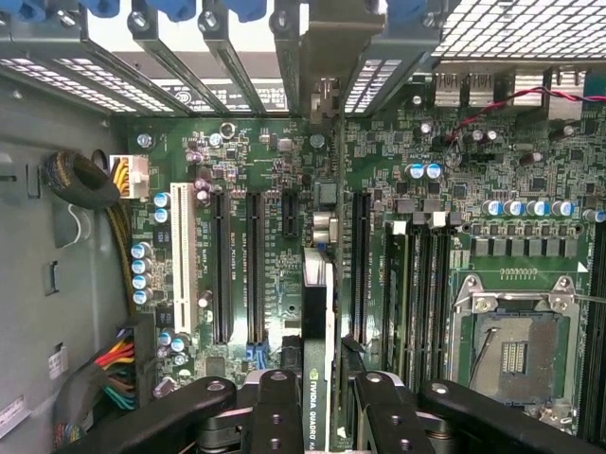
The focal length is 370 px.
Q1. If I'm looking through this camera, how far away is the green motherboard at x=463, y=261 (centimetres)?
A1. 22.0 cm

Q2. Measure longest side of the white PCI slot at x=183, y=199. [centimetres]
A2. 8.5 cm

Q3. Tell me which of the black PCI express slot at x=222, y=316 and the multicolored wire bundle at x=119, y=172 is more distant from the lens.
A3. The black PCI express slot

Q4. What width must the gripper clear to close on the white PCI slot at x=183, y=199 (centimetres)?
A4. 1.3 cm

